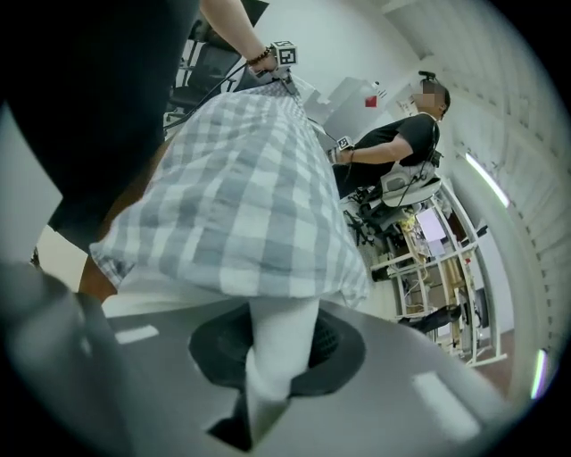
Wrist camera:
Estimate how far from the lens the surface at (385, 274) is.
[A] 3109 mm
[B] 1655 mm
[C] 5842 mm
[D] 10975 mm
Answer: [B] 1655 mm
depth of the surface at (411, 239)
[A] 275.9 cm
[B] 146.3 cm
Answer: [B] 146.3 cm
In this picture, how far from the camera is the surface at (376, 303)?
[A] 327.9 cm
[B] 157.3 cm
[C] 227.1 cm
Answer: [B] 157.3 cm
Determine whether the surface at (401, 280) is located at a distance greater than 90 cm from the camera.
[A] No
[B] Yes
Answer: [B] Yes
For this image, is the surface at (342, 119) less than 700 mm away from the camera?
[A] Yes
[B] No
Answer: [B] No
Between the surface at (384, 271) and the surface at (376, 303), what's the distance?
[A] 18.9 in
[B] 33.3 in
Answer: [A] 18.9 in
